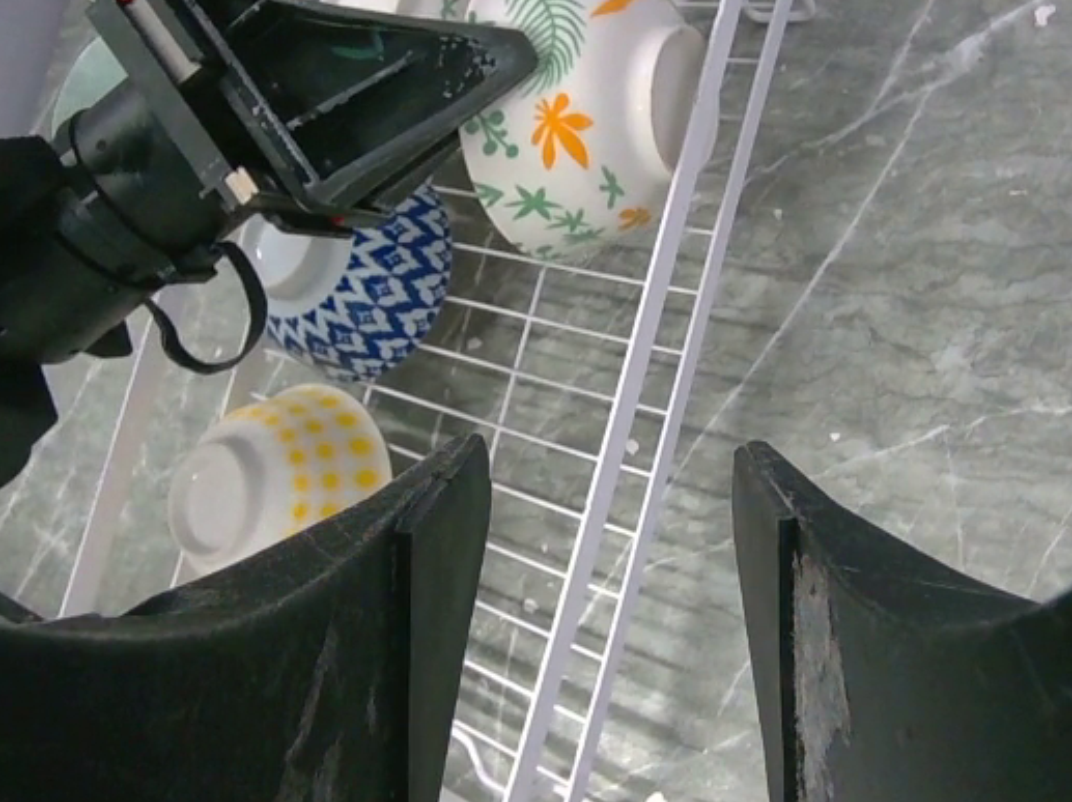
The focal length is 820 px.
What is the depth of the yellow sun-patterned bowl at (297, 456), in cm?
37.3
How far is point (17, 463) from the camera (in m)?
0.292
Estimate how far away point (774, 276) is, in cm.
38.1
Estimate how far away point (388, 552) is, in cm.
9.1
